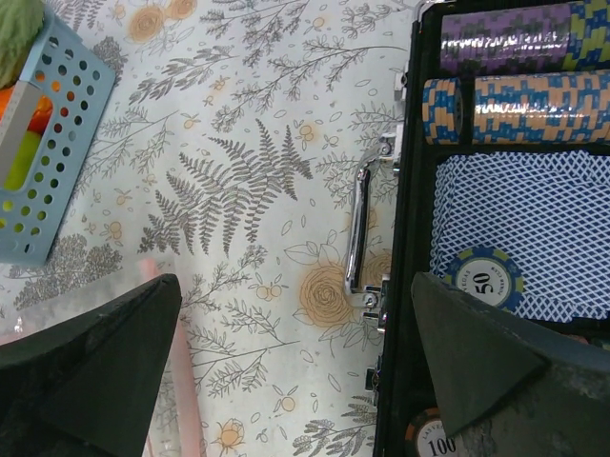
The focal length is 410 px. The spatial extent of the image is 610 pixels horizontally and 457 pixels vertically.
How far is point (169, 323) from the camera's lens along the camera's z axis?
0.448ft

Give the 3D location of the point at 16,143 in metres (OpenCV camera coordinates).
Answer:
(-0.214, -0.063, 0.299)

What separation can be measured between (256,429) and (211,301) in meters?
0.095

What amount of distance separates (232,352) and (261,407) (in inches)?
1.69

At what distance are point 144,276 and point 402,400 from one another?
21.9 centimetres

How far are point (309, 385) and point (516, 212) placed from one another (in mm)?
165

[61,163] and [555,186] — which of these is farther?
[61,163]

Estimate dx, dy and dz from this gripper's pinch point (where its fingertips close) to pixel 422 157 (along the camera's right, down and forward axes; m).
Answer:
(0.073, -0.062, 0.095)

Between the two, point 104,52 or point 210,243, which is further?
point 104,52

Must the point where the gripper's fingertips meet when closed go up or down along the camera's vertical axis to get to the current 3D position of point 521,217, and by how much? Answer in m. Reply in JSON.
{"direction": "up", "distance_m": 0.026}

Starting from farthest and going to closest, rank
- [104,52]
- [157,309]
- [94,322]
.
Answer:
[104,52] → [157,309] → [94,322]

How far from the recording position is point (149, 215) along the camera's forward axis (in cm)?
34.0

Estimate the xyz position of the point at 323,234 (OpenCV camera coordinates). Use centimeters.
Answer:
(1.3, 0.4, 29.1)

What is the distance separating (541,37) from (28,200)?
1.246 feet

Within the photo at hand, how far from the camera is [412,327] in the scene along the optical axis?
0.225 m

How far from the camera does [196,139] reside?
34.3 centimetres

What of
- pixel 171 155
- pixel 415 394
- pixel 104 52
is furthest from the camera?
pixel 104 52

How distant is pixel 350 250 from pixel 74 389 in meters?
0.209

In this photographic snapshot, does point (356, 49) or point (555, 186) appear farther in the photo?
point (356, 49)

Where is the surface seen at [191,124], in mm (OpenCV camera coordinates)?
(-97, -88, 348)

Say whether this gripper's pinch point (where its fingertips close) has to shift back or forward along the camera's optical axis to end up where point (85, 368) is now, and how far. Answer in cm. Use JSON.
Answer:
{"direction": "back", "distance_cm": 6.6}

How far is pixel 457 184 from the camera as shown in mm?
241

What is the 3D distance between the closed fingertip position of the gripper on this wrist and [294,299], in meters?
0.141

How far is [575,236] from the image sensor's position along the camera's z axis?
0.218 metres

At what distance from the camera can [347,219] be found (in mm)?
289

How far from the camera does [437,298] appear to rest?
0.125m

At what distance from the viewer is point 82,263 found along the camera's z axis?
35.1cm
